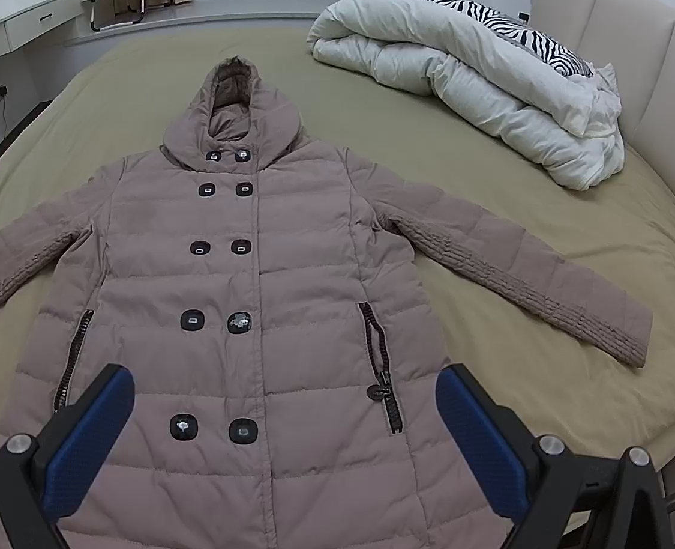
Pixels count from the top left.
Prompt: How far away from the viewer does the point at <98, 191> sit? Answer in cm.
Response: 49.1 cm from the camera.

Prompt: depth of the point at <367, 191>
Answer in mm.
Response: Looks like 556 mm.

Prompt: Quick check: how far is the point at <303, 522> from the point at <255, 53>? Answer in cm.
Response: About 122.5 cm, straight-line.

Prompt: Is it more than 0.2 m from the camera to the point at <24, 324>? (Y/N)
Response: Y.

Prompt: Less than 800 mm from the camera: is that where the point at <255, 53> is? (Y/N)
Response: N.

